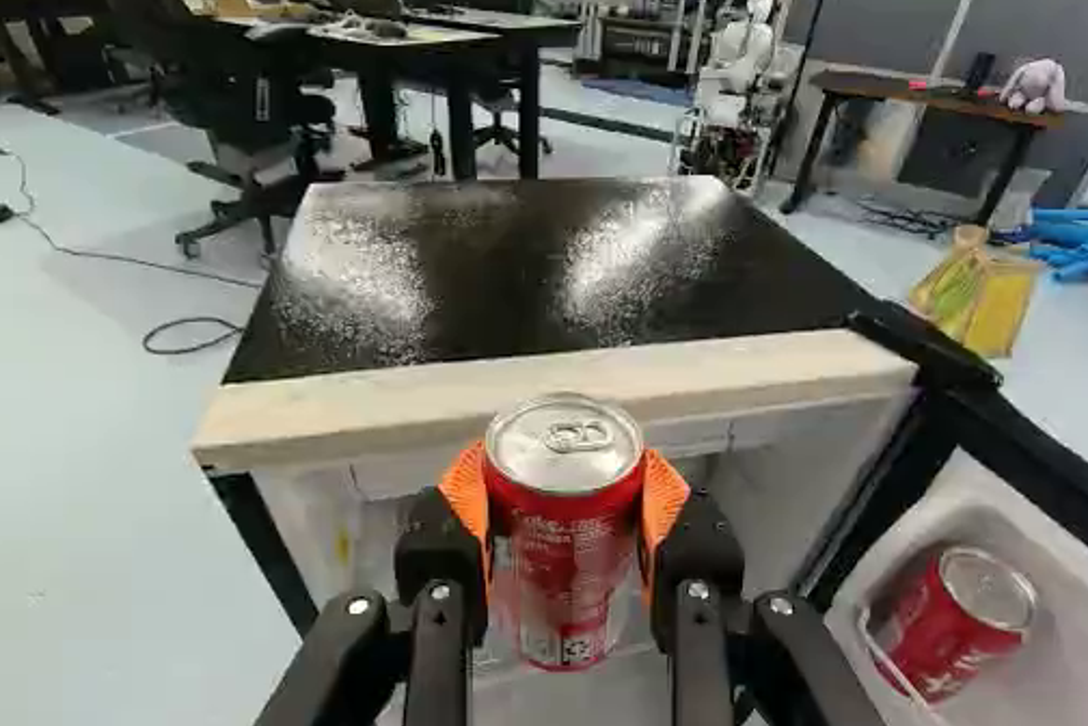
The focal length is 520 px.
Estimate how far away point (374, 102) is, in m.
3.12
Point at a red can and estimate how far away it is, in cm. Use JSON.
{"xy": [564, 569], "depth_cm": 17.2}
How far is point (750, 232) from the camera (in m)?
0.50
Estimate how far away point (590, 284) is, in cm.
40.4
